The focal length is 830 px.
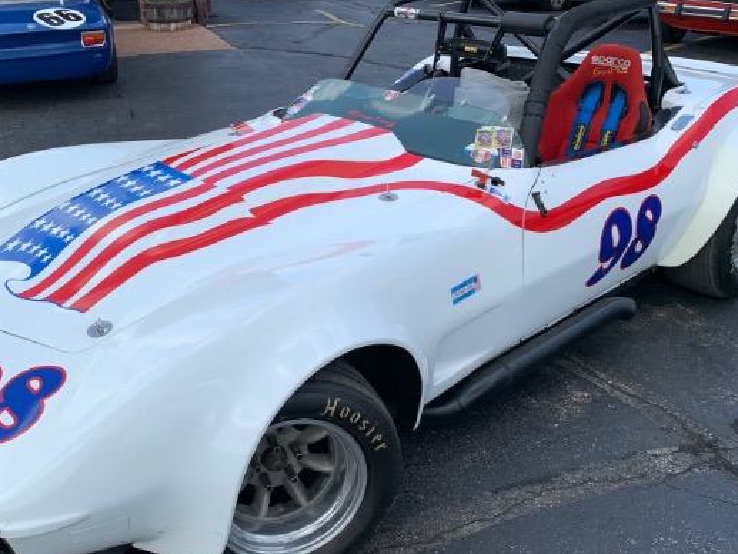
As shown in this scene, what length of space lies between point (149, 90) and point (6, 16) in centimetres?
160

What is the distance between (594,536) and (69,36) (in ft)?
24.3

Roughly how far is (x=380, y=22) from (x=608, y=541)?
2.60 m

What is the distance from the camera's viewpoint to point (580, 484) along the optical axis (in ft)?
9.95

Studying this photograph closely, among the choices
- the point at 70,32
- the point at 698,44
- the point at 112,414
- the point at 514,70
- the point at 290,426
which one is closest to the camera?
the point at 112,414

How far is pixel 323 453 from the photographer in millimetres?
2557

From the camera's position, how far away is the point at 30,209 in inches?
119

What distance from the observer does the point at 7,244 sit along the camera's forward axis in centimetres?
274

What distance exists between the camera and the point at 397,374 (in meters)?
2.71

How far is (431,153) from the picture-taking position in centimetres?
318

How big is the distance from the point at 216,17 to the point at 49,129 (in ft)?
23.3

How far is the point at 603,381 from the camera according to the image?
12.2 feet

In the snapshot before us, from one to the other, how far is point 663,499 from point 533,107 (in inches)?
59.4

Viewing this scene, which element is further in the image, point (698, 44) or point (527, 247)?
point (698, 44)

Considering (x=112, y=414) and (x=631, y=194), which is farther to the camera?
(x=631, y=194)

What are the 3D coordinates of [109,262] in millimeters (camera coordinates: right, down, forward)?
(-800, -46, 2507)

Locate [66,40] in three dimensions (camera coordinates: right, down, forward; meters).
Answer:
(-3.06, -2.39, 8.22)

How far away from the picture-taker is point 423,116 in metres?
3.33

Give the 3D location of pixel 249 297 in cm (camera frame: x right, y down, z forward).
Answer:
(-34, 6, 231)

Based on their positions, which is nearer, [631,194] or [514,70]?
[631,194]

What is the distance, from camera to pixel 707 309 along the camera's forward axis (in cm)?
438

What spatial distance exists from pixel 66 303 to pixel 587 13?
2.36m

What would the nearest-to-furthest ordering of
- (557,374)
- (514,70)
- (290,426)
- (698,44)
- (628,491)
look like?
(290,426)
(628,491)
(557,374)
(514,70)
(698,44)
